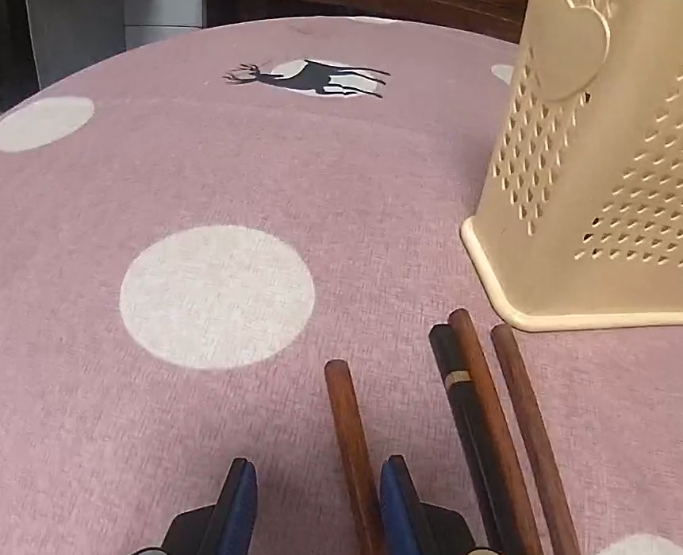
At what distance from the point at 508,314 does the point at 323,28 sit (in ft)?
1.119

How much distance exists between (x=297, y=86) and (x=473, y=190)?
139 millimetres

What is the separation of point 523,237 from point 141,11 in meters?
0.863

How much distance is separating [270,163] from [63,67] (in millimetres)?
657

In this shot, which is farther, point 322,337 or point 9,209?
point 9,209

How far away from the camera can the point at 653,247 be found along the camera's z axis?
0.503 feet

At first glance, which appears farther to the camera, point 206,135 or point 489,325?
point 206,135

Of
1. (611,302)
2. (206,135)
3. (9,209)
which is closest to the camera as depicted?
(611,302)

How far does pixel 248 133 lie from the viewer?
0.251m

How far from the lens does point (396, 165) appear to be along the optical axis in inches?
9.55

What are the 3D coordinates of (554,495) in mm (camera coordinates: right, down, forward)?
(65, 63, 126)

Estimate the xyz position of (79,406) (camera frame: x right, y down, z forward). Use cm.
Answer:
(-8.1, 3.8, 13.1)

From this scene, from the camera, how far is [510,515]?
0.119 metres

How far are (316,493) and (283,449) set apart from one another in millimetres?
16

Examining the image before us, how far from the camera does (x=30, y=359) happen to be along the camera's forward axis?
140 mm

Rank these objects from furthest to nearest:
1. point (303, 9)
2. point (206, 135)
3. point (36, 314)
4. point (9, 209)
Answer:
1. point (303, 9)
2. point (206, 135)
3. point (9, 209)
4. point (36, 314)

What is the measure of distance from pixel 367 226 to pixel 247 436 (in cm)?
10.6

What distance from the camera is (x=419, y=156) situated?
0.829ft

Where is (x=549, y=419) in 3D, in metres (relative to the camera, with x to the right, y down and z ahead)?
(0.071, 0.046, 0.148)

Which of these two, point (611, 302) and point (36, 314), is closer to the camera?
point (36, 314)

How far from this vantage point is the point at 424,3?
1.946ft

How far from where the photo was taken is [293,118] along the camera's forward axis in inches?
10.53

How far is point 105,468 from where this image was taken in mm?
119
